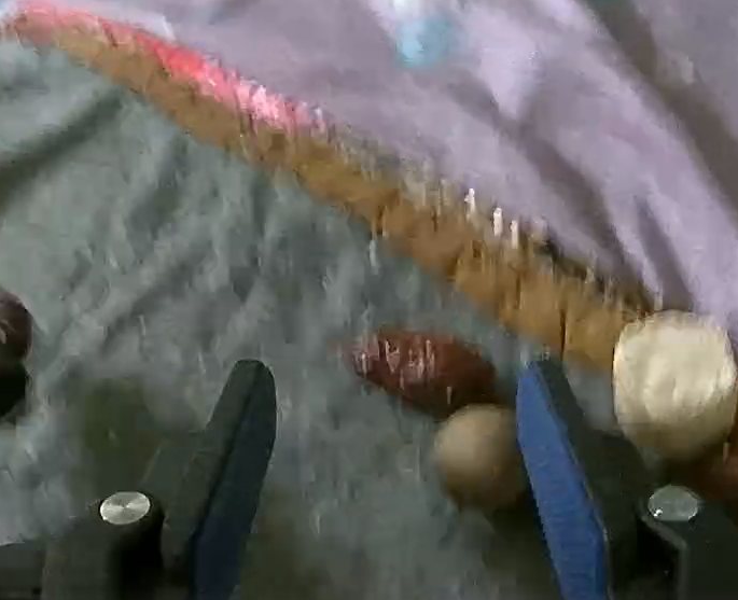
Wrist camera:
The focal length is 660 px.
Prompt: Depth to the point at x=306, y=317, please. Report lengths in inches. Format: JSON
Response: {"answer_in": 6.5}

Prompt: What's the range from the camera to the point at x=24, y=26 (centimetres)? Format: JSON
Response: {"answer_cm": 25.1}

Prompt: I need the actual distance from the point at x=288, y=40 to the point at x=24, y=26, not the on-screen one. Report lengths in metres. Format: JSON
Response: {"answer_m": 0.131}

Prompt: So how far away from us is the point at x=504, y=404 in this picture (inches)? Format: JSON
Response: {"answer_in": 5.8}

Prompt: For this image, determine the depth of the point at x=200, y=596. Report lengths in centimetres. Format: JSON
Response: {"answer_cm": 7.6}

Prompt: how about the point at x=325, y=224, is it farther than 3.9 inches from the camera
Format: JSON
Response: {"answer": true}

